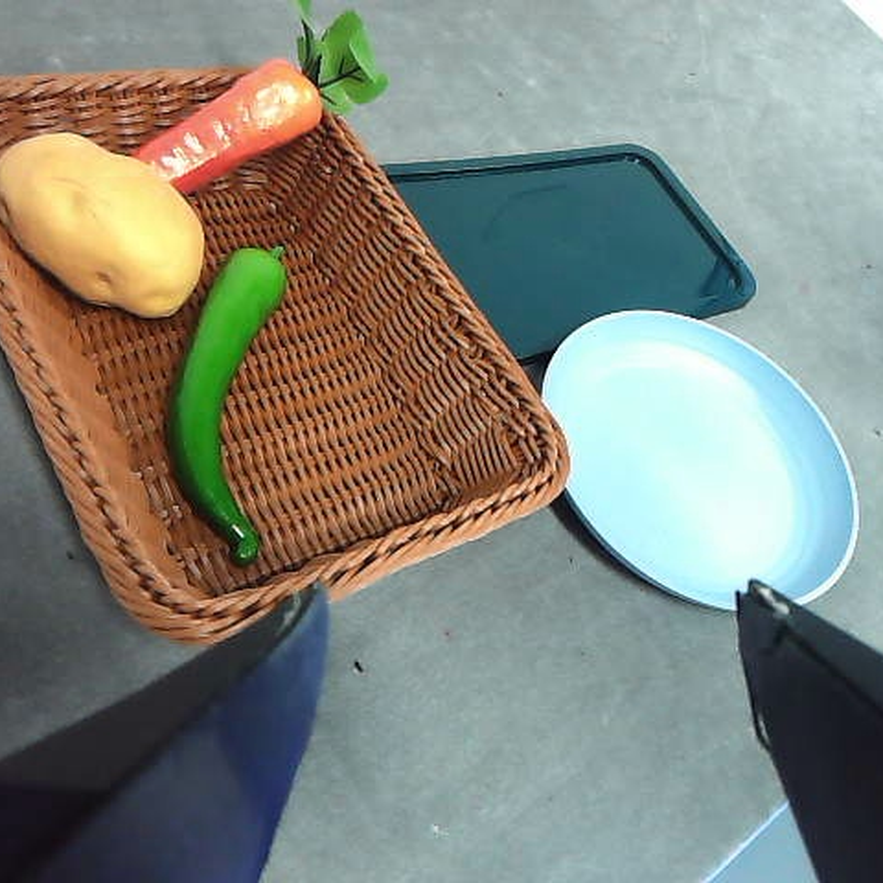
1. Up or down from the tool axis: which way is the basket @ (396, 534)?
down
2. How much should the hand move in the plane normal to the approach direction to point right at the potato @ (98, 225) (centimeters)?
left 18.3 centimeters, then up 3.4 centimeters
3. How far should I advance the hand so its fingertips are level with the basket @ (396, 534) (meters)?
approx. 0.182 meters
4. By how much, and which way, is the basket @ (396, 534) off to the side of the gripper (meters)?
left 0.055 meters
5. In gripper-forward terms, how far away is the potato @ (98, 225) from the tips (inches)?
approx. 9.7 inches
